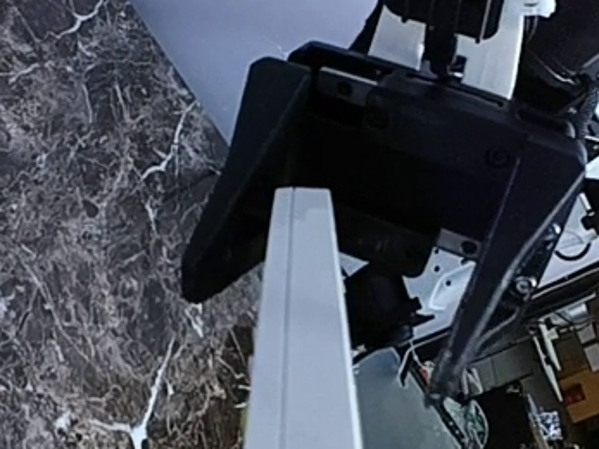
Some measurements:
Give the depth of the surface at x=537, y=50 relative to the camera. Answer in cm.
approximately 22 cm
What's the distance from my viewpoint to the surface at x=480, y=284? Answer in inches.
approximately 5 in
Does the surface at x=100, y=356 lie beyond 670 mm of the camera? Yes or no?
no
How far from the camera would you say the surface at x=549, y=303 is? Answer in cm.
approximately 85 cm
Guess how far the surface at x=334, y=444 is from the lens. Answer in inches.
approximately 3 in
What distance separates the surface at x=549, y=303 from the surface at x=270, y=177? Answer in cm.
approximately 79 cm
